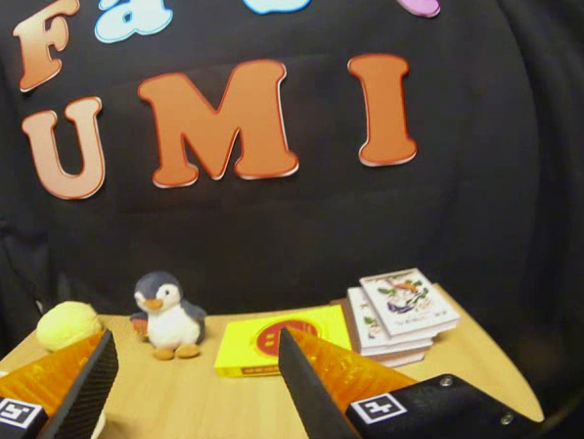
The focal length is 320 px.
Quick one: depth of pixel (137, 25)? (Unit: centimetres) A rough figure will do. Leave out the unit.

62

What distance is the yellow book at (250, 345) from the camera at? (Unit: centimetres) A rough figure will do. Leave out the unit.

58

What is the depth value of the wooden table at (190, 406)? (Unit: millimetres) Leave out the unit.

461

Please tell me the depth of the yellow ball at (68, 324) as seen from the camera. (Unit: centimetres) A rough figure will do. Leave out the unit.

55

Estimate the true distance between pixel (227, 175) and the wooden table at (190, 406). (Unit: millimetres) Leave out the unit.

582

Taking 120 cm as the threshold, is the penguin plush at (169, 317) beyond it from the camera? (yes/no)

no

